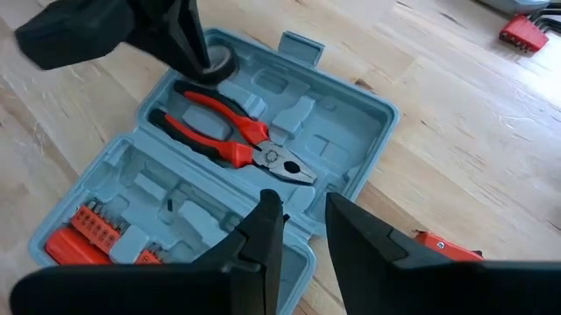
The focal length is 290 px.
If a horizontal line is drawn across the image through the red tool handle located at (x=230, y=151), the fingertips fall below it.
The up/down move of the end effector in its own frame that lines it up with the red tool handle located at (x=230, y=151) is 0.021 meters down.
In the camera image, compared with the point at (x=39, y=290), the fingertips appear higher.
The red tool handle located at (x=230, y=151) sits 0.137 meters from the gripper's fingertips.
